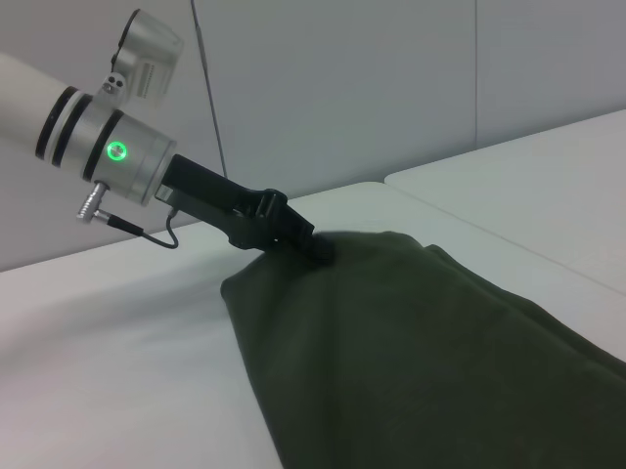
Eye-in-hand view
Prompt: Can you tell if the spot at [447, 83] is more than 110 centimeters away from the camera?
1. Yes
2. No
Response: 2

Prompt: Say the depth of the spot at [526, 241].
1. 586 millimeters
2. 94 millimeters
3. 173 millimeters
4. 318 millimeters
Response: 1

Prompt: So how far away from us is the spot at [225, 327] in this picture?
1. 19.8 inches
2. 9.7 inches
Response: 1

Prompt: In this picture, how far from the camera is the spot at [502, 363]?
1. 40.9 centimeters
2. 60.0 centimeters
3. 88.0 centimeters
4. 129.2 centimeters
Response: 1

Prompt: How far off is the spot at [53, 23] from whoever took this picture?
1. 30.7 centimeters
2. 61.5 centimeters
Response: 2

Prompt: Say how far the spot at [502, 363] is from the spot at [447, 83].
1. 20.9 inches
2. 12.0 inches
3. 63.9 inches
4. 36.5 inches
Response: 1

